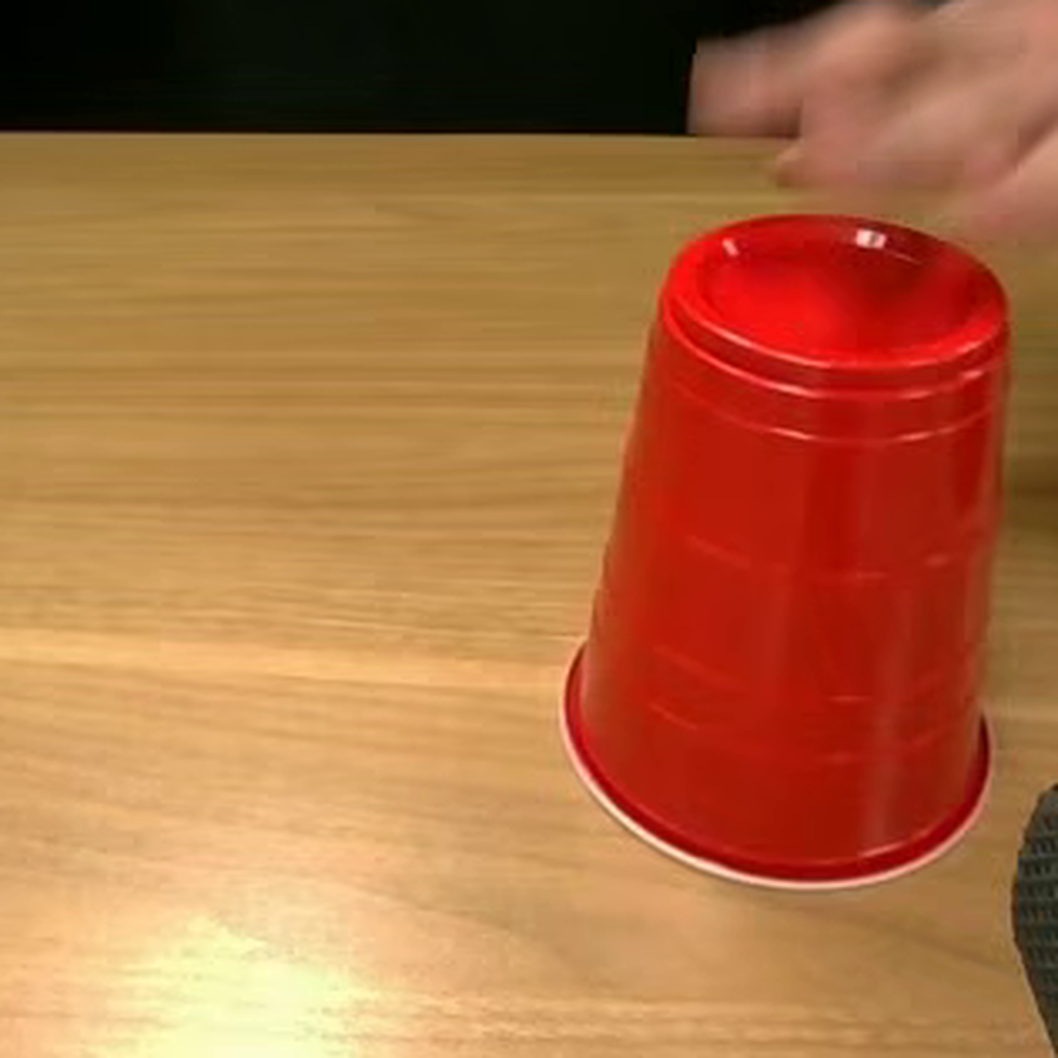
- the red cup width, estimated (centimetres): 7.1
